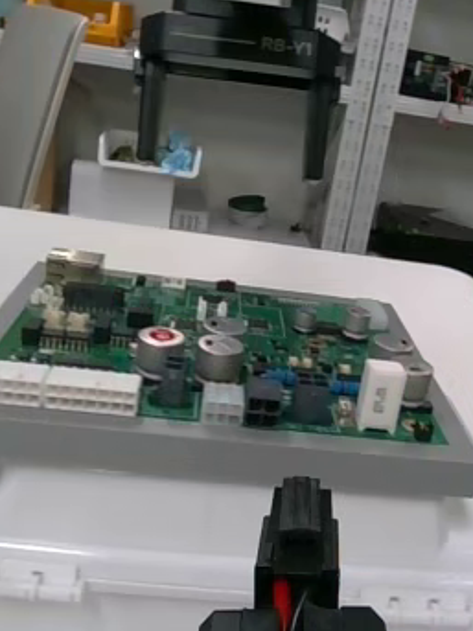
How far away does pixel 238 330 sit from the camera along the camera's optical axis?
33.6 cm

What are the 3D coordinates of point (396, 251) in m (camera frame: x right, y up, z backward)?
(0.696, 0.281, -3.086)

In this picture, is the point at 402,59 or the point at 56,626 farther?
the point at 402,59

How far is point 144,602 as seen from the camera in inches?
10.92

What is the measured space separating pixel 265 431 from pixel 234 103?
2.993m

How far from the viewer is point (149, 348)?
0.281 metres

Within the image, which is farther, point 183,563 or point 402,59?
point 402,59

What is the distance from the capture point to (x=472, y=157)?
3130 millimetres

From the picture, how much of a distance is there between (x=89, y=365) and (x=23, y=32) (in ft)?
4.032

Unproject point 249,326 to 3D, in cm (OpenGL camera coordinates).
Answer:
(0.7, -0.5, -34.7)

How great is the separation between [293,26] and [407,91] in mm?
2514

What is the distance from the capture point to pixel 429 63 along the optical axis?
8.699 ft

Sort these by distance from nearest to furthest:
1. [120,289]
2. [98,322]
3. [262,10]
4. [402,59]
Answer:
[98,322] < [120,289] < [262,10] < [402,59]

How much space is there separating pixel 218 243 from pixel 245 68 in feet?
1.936

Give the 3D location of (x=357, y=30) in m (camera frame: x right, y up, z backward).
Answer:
(0.446, 1.050, -2.599)

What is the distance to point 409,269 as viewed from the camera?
1.016m

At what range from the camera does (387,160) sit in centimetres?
313.7

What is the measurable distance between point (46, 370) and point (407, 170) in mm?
3080

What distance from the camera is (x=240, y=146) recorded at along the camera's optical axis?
10.416 ft

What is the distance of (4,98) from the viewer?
4.401ft

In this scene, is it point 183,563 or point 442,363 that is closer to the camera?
point 183,563

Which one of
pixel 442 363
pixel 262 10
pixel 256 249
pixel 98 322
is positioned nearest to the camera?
pixel 98 322

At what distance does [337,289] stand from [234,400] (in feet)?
2.113
